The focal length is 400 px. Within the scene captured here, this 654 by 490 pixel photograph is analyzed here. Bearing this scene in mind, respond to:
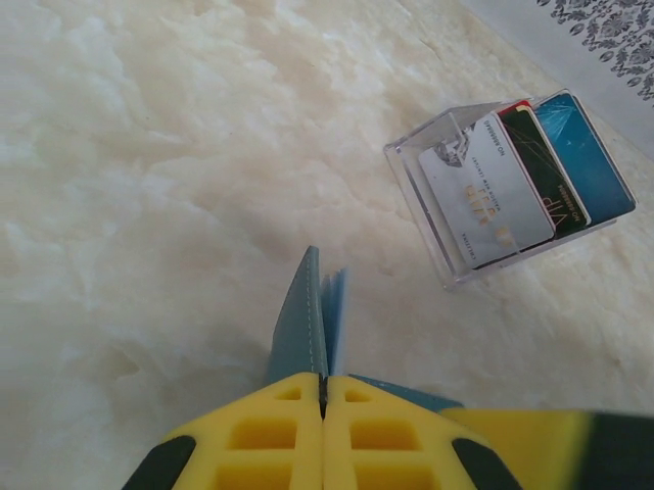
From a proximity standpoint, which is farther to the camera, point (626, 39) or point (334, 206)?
point (626, 39)

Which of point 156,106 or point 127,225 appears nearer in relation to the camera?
point 127,225

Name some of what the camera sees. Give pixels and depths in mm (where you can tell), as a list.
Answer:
- credit cards [479, 195]: 258 mm
- clear box [414, 205]

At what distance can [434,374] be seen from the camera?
226 mm

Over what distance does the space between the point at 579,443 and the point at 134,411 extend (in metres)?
0.140

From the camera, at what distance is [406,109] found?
0.307m

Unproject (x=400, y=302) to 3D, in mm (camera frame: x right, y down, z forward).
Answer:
(46, 31, 233)

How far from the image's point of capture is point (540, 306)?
0.986 ft

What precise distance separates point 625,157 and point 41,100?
62.5 centimetres

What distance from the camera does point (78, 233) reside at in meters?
0.160

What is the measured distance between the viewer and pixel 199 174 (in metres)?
0.198

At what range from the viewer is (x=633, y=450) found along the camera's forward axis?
3.04 inches

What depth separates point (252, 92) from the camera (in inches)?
9.25

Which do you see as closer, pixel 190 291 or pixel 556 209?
pixel 190 291

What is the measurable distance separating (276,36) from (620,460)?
0.275m

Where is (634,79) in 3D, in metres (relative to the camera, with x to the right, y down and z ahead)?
(0.401, -0.216, 0.508)

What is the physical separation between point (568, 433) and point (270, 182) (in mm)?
173

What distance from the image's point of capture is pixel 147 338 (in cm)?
15.9
